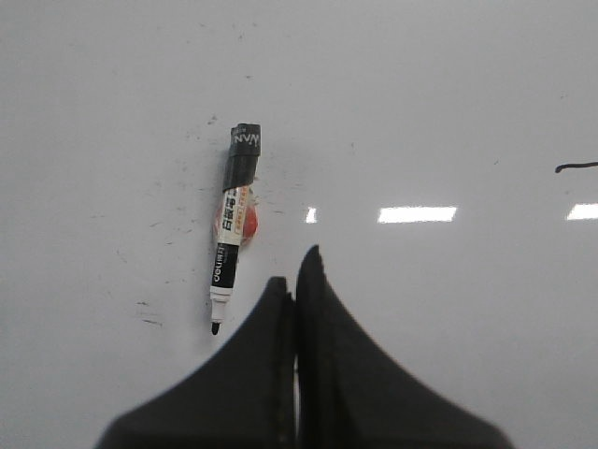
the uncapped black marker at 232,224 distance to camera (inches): 12
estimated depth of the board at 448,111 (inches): 14
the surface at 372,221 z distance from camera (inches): 13
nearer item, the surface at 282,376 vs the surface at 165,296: surface at 282,376
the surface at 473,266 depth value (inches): 13
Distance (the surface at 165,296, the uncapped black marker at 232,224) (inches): 3
